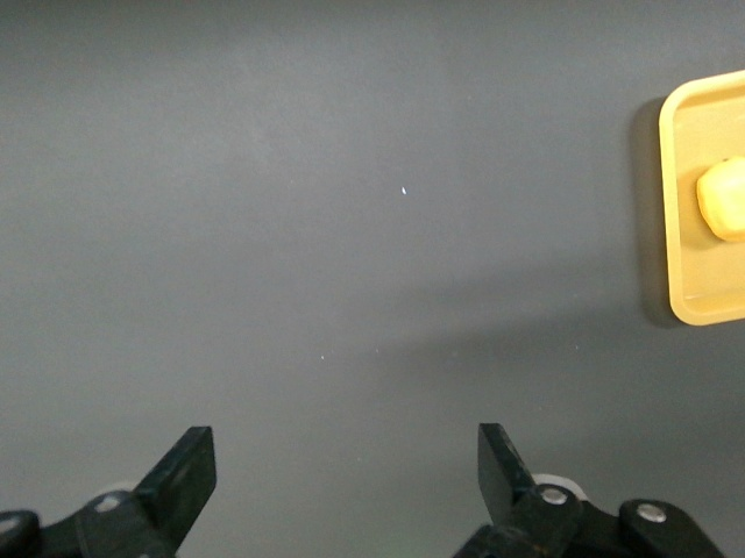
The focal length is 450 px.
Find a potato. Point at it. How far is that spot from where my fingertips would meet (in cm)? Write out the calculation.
Where the fingertips would meet: pixel (347, 454), depth ≈ 16.4 cm
Potato: pixel (724, 201), depth ≈ 46.6 cm
Forward = object depth - fingertip depth = 46.6 - 16.4 = 30.2 cm
Right of the fingertips ≈ 37.3 cm
Down from the fingertips ≈ -14.8 cm
Total distance = √(forward² + right² + down²) = √(30.2² + 37.3² + (-14.8)²) = 50.2 cm
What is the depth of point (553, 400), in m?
0.564
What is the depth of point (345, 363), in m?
0.555
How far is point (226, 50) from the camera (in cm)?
47.5
